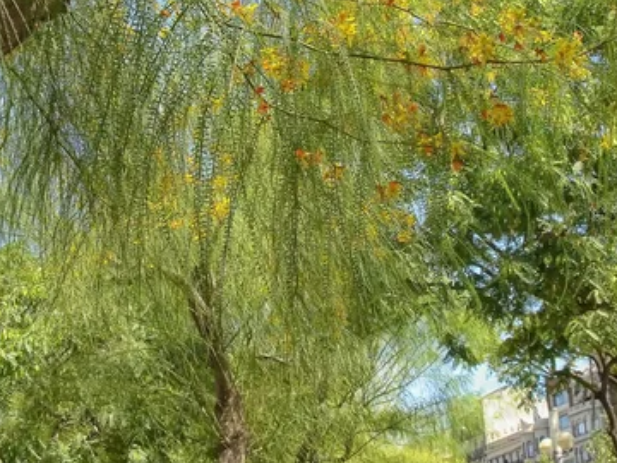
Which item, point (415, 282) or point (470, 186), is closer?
point (415, 282)

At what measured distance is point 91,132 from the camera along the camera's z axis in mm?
2060

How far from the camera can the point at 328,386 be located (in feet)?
18.1

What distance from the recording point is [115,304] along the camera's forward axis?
11.3 ft

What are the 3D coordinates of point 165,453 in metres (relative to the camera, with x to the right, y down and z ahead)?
(-1.41, 2.18, 11.84)

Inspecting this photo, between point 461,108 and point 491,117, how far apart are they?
0.35 ft

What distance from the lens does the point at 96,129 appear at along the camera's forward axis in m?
2.04

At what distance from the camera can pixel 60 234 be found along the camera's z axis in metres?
2.35

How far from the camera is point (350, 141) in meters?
2.21

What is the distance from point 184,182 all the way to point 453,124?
0.79 metres

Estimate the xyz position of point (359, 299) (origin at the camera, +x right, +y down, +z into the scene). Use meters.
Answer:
(0.11, 0.15, 2.65)

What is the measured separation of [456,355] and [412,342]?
323 centimetres

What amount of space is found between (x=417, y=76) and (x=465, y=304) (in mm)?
6813

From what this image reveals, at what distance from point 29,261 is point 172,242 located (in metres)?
1.86

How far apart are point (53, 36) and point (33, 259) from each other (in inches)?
73.3

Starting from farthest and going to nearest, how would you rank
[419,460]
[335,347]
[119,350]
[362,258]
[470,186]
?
[419,460], [119,350], [470,186], [335,347], [362,258]

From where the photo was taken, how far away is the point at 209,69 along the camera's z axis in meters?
1.97

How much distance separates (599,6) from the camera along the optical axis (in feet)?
8.71

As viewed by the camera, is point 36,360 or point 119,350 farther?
point 36,360

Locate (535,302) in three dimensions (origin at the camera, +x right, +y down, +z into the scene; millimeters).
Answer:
(1868, 583, 10014)

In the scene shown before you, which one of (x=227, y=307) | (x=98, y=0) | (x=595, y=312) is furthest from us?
(x=595, y=312)

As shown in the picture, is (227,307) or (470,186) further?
(470,186)

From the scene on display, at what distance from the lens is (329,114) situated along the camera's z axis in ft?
7.31
